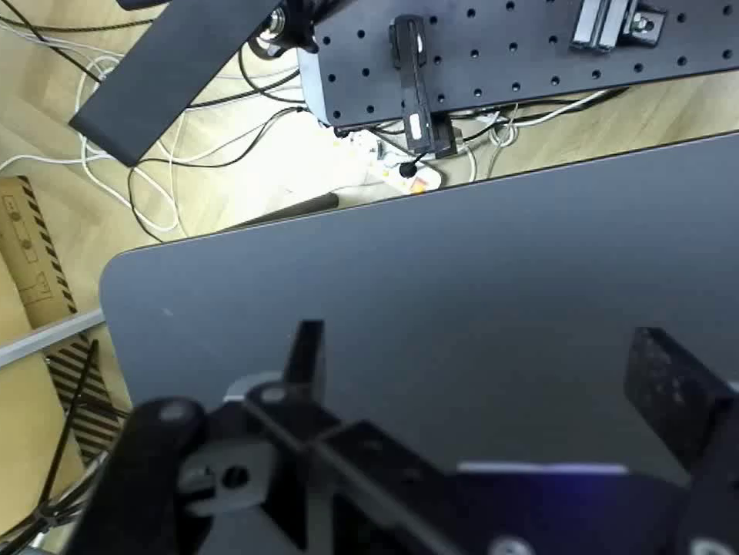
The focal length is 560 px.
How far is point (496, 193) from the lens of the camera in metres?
0.492

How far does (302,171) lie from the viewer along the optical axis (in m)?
1.291

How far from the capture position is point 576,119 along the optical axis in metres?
1.135

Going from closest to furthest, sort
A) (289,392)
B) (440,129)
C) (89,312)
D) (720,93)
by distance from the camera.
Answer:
1. (289,392)
2. (440,129)
3. (720,93)
4. (89,312)

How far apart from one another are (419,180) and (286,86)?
0.364 m

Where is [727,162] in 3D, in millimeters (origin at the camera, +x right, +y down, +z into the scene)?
(282, -91, 443)

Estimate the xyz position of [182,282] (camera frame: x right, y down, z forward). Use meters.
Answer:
(-0.194, 0.005, 0.587)

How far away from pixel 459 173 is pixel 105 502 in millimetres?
1182

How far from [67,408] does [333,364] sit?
1.099 meters

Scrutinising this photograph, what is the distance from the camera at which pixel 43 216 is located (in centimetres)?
148.5

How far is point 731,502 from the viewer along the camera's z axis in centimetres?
7.9

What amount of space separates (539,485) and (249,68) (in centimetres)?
131.3

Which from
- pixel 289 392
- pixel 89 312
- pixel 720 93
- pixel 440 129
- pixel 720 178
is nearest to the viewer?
pixel 289 392

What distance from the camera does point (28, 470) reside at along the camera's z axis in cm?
125.4

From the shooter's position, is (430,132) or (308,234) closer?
(430,132)

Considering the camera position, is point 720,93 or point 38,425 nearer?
point 720,93

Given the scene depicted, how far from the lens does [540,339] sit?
51.2 centimetres

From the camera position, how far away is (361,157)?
124.6cm

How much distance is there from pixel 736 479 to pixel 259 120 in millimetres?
1299

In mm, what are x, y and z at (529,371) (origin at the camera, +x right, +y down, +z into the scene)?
(148, 87, 521)

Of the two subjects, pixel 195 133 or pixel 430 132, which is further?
pixel 195 133

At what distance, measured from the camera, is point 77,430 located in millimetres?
1368

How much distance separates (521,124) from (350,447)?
3.802 feet
